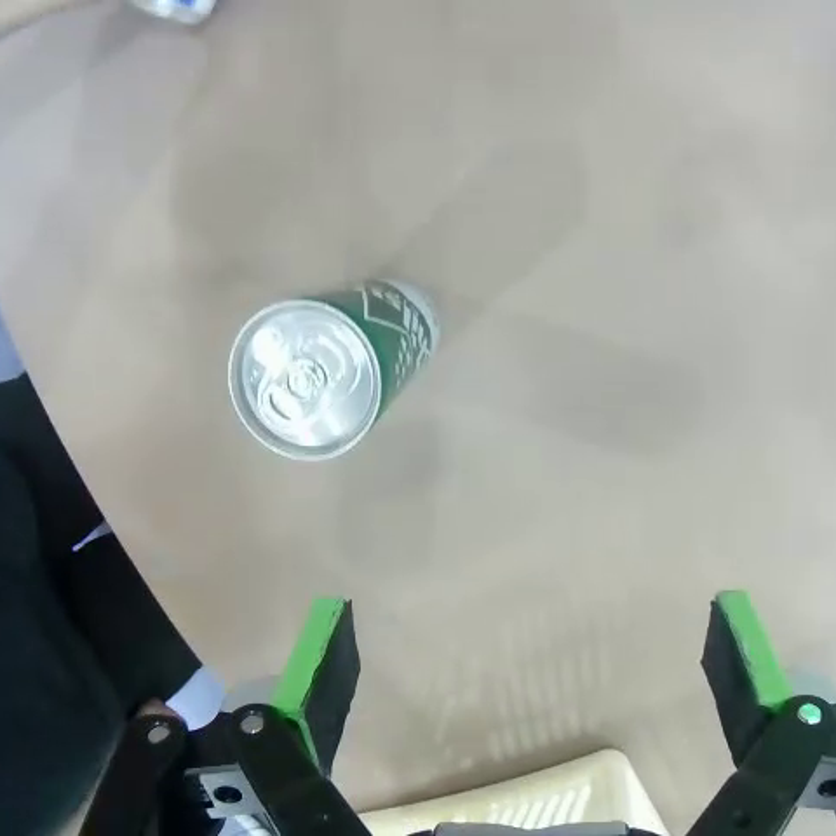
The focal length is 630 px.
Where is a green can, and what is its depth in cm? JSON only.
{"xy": [321, 364], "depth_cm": 19.3}
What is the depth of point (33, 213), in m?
0.309
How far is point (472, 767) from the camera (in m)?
0.401
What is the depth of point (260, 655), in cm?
38.5
